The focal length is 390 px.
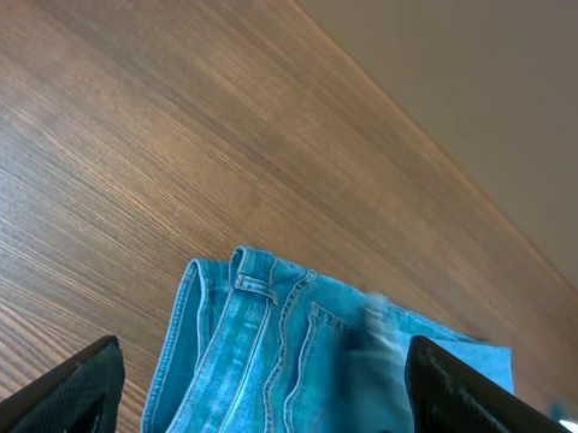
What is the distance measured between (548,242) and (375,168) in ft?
1.22

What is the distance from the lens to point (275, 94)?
0.48 m

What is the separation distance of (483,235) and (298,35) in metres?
0.42

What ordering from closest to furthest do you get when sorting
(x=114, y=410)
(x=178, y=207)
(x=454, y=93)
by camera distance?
(x=114, y=410) < (x=178, y=207) < (x=454, y=93)

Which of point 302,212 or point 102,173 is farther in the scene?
point 302,212

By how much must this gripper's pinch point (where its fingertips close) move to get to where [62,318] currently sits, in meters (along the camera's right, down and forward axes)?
(-0.177, 0.048, 0.209)

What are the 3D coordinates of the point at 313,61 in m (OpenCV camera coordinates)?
(0.033, -0.208, 0.527)

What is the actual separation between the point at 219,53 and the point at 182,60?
0.05 meters

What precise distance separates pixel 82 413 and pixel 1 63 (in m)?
0.37

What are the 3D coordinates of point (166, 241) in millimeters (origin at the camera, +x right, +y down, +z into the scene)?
(-116, 23, 364)

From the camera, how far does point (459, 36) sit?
48.0cm

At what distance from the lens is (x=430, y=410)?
0.09 meters

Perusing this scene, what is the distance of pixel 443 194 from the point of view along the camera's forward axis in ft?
1.98

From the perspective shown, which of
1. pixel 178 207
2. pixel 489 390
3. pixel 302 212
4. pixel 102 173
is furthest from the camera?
pixel 302 212

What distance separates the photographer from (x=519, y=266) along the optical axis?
2.185 ft

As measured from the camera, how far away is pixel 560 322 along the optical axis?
2.265 ft

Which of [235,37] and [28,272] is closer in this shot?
[28,272]

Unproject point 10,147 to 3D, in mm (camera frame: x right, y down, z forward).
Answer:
(-233, -58, 313)

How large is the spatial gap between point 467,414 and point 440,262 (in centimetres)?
52.7

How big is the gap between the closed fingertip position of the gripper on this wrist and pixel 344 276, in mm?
381

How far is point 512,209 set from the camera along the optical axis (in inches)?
26.02

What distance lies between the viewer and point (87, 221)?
1.086ft

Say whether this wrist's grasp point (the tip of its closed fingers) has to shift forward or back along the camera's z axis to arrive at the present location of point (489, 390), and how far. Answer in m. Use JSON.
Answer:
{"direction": "back", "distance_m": 0.027}

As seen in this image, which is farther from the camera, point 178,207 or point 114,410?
point 178,207

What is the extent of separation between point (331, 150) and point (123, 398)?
35.8 cm

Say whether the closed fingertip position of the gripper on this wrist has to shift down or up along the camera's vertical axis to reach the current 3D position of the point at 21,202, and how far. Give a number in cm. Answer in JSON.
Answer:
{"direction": "up", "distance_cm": 4.5}

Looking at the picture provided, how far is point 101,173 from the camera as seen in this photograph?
34.7cm
